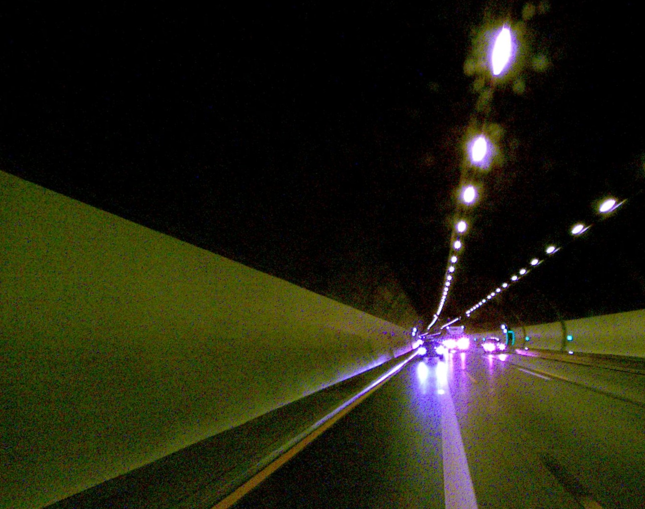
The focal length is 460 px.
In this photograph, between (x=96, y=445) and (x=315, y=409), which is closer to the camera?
(x=96, y=445)

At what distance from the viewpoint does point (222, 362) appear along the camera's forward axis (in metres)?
8.65

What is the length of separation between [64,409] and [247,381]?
436cm

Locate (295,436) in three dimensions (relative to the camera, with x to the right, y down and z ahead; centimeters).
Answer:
(-45, 311, 780)

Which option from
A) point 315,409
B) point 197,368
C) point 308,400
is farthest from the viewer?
point 308,400

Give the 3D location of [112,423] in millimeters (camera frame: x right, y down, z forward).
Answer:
(-2344, 1985, 5755)

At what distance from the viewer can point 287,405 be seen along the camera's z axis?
427 inches

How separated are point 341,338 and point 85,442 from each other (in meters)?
13.6

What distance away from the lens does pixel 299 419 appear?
9380 mm

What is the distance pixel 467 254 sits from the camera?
32981 mm

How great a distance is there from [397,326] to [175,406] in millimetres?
36568

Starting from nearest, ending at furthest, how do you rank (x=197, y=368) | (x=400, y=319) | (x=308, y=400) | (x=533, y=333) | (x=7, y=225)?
(x=7, y=225)
(x=197, y=368)
(x=308, y=400)
(x=400, y=319)
(x=533, y=333)

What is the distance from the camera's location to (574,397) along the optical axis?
11.0 meters

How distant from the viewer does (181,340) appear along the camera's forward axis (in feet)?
24.7

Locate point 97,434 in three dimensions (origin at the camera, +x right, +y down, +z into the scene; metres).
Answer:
(-2.40, 2.01, 5.49)

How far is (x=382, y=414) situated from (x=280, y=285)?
388 cm

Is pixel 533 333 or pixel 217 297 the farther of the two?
pixel 533 333

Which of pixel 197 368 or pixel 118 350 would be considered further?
pixel 197 368

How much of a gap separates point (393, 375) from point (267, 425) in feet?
43.1

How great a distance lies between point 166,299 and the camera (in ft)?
23.7

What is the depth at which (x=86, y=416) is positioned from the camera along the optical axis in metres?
5.45

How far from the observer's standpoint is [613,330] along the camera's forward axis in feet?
95.0

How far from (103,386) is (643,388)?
13.9 m
